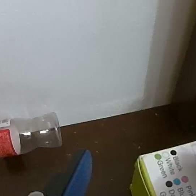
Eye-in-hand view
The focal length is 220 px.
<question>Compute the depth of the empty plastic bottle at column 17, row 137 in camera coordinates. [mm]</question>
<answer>Roughly 173mm.</answer>
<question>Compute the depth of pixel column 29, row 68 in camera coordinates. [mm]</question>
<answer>Roughly 159mm.</answer>
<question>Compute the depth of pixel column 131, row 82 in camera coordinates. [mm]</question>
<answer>Roughly 192mm.</answer>
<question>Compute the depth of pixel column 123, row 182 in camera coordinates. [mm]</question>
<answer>Roughly 165mm.</answer>
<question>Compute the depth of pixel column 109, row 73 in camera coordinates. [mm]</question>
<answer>Roughly 180mm.</answer>
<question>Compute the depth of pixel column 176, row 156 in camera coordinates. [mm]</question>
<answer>Roughly 118mm.</answer>
